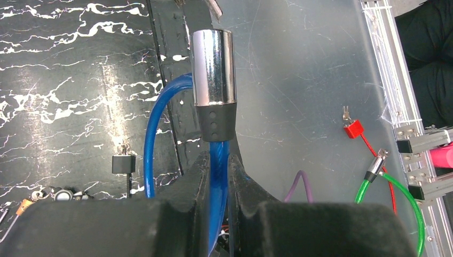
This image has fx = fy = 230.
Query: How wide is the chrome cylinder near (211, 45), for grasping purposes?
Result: around 2.2 centimetres
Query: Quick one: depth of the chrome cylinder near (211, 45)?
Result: around 11.7 centimetres
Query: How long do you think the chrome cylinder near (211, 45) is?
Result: around 3.8 centimetres
